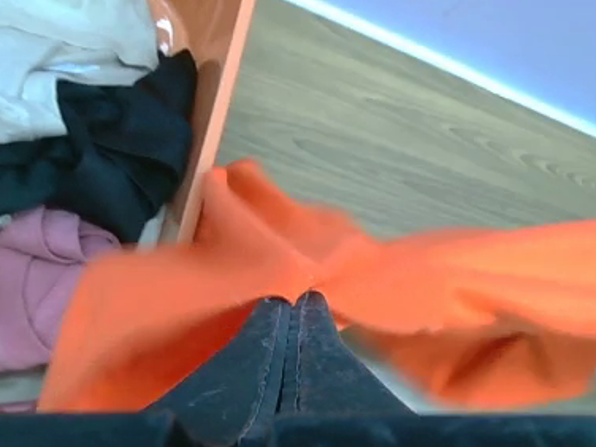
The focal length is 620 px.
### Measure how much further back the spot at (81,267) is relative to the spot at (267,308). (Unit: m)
0.203 meters

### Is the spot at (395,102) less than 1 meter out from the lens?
Yes

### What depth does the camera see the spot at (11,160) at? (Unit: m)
0.321 meters

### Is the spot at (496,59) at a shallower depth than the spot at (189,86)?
No

